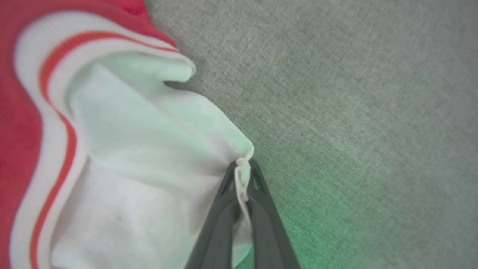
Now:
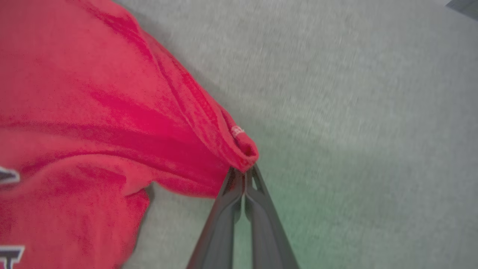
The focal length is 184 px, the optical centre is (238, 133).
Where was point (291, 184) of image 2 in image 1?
[388, 193]
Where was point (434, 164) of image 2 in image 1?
out of view
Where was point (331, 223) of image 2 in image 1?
[411, 250]
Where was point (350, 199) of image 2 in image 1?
[439, 227]
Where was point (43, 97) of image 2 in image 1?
out of view
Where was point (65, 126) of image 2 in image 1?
[87, 9]
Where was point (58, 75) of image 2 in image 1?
out of view
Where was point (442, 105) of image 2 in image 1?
out of view
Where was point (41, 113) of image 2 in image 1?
out of view
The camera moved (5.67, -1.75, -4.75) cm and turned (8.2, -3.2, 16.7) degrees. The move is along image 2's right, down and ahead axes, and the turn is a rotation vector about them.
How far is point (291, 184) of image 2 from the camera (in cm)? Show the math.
In image 1: (388, 193)
Lens distortion: small
Corrected for the turn = (388, 193) rotated by (-8.2, 3.2, -16.7) degrees = (429, 174)
Disparity in x = 429 - 291 = 138 px
Pixels from centre = 429 - 238 = 191 px
Depth = (focal length * move right - pixels from centre * move ahead) / disparity = (184 * 5.67 - 191 * (-4.75)) / 138 = (1043.28 - (-907.25)) / 138 = 1950.53 / 138 = 14.1 cm
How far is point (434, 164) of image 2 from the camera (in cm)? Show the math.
In image 1: out of view, so can't triangulate
Depth ~ 15.0 cm
